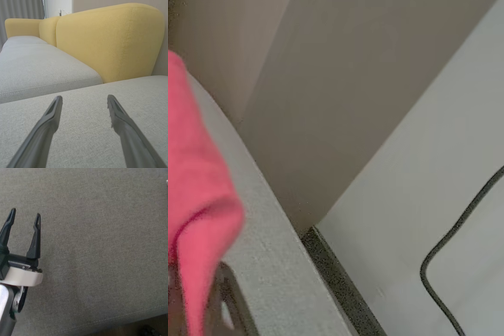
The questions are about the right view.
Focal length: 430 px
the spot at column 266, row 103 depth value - 40.4 cm
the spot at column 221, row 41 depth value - 41.1 cm
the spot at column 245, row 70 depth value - 38.8 cm
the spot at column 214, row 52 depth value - 41.8 cm
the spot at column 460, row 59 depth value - 52.9 cm
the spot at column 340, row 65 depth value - 42.0 cm
